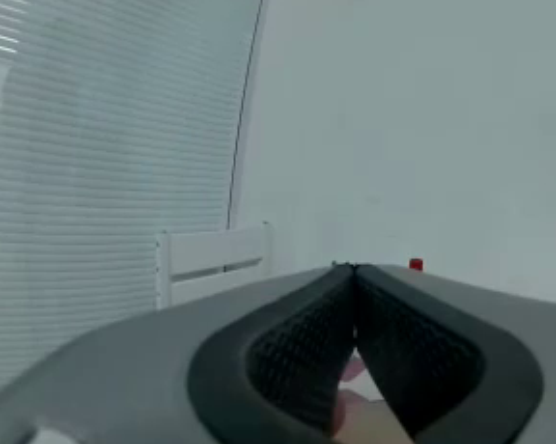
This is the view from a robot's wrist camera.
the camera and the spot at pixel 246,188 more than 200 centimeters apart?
nope
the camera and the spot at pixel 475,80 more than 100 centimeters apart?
nope
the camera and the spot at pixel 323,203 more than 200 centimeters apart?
nope
